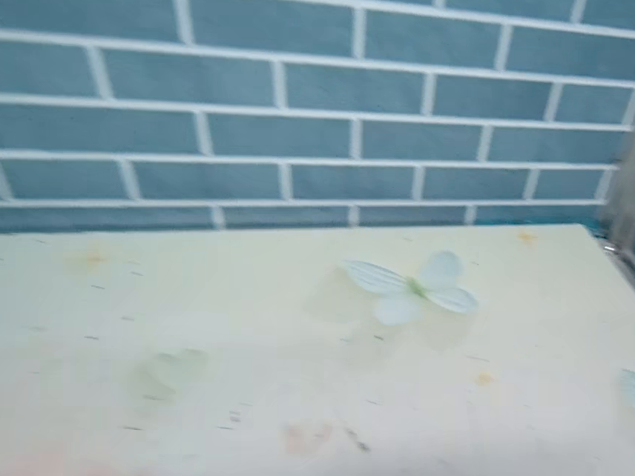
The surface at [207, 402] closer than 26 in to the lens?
Yes

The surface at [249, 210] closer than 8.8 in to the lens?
No

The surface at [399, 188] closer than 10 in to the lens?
No

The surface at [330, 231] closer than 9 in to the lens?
No

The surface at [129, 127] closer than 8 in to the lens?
No

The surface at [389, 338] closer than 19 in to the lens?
Yes

